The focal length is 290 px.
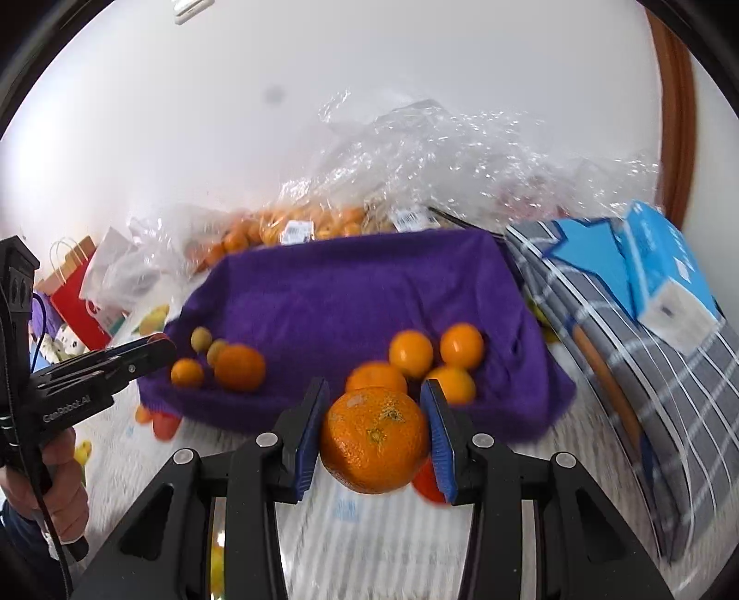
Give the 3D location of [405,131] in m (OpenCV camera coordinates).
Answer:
(0.043, -0.257, 0.338)

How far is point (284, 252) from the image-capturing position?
32.2 centimetres

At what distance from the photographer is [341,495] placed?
0.152 metres

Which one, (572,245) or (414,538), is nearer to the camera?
(414,538)

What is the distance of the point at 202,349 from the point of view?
0.249 meters

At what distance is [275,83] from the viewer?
312 millimetres

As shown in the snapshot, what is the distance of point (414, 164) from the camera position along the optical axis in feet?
1.135

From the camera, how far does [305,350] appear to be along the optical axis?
0.789 ft

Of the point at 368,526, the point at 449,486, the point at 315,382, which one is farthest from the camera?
the point at 368,526

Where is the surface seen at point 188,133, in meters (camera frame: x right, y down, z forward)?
(-0.351, -0.341, 0.367)

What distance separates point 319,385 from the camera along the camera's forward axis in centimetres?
10.9

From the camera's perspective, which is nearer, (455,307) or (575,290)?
(575,290)

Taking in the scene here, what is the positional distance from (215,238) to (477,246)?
366mm

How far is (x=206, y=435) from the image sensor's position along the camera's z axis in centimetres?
19.2

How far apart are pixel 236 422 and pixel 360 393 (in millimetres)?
133

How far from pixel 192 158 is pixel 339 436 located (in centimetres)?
57.5

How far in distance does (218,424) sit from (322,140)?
0.402 metres

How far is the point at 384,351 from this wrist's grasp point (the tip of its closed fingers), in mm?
96

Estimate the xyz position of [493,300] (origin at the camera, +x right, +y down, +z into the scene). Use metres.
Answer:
(0.096, -0.011, 0.215)

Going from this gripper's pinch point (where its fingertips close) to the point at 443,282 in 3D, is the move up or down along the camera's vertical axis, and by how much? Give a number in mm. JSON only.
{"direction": "up", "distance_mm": 67}

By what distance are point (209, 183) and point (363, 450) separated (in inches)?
22.10

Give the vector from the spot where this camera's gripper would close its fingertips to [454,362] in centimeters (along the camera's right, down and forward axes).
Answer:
(5.3, -0.4, 5.6)

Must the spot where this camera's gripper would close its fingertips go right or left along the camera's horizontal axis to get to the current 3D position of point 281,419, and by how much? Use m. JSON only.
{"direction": "left", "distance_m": 0.033}

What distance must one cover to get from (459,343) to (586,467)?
0.129 meters

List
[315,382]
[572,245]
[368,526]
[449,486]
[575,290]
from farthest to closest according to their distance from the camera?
[572,245], [575,290], [368,526], [315,382], [449,486]

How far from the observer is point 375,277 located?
298mm

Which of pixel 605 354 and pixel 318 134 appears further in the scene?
pixel 318 134
